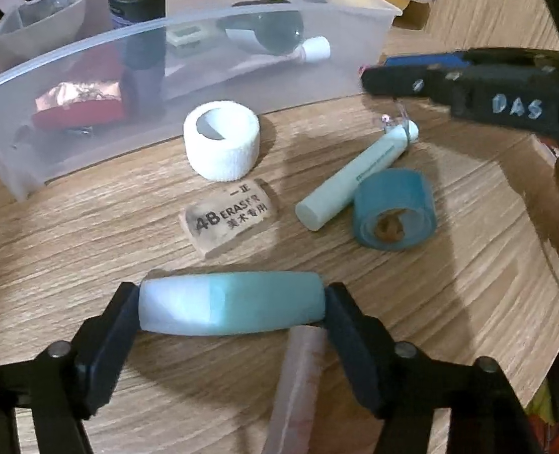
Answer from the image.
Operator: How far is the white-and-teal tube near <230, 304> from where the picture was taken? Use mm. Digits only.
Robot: 103
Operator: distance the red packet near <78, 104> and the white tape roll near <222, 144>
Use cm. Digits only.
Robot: 7.2
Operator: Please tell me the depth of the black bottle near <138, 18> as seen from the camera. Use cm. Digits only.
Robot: 9.7
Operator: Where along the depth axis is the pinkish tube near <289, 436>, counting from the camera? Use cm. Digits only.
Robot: 8.7
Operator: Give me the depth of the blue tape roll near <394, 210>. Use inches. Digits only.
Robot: 4.7
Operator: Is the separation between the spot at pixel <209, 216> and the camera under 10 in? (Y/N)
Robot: Y.
